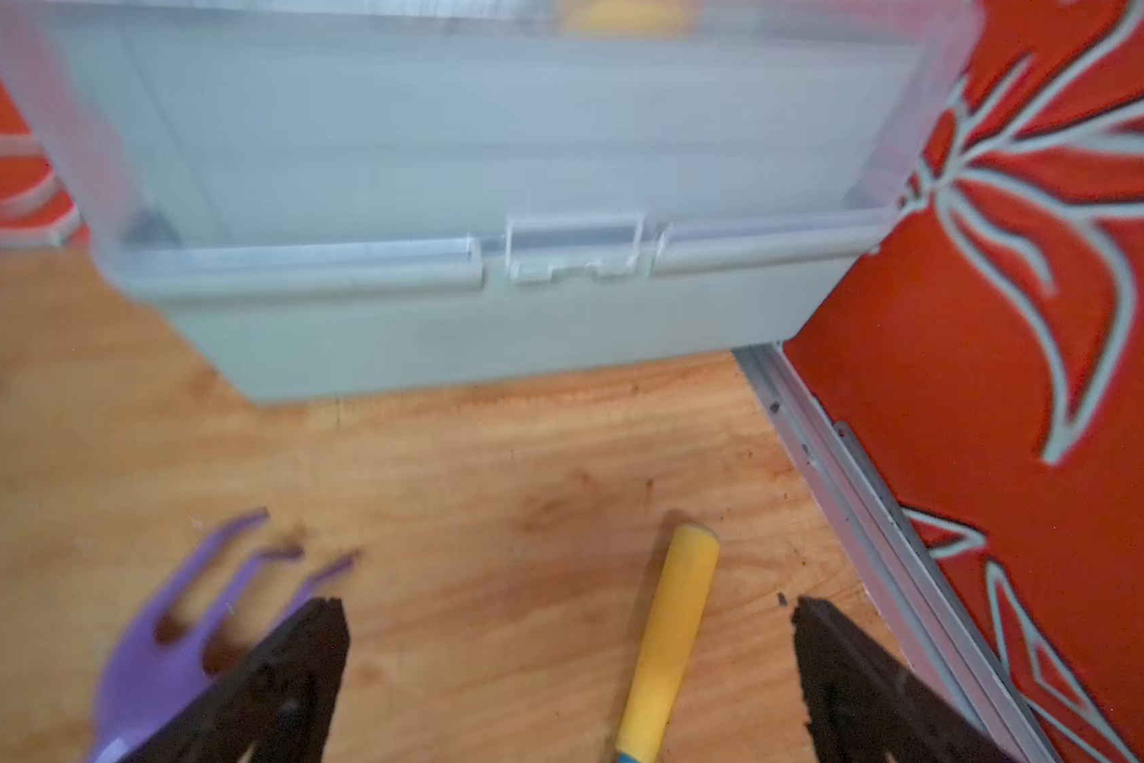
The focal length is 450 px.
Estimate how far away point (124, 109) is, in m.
0.185
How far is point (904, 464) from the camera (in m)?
0.323
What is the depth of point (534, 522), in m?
0.264
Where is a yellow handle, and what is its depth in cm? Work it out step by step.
Pixel: (669, 641)
Edges: (641, 639), (692, 653)
Size in pixels = √((692 − 641)² + (653 − 639)²) = 53 px
Real size ≈ 2.4 cm
Depth = focal length × real size ÷ size in pixels = 450 × 2.4 ÷ 53 = 20.4 cm
